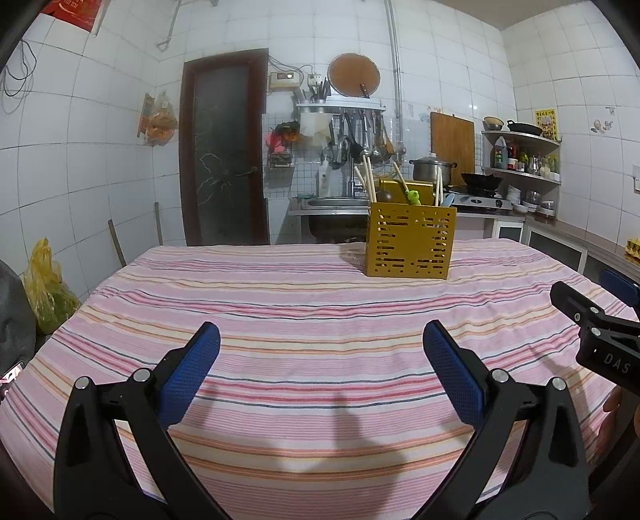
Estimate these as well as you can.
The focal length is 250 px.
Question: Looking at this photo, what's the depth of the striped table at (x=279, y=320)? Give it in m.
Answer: 0.30 m

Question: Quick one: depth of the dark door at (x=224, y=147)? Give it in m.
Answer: 1.53 m

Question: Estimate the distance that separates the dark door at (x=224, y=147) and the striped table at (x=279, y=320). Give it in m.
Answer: 1.61 m

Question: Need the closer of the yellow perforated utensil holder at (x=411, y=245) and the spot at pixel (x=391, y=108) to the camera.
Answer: the yellow perforated utensil holder at (x=411, y=245)

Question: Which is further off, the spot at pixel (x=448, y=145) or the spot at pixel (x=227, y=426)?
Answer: the spot at pixel (x=448, y=145)

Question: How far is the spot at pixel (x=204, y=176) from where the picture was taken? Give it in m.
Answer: 1.58 m

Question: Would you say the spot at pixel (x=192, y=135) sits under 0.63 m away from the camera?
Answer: no

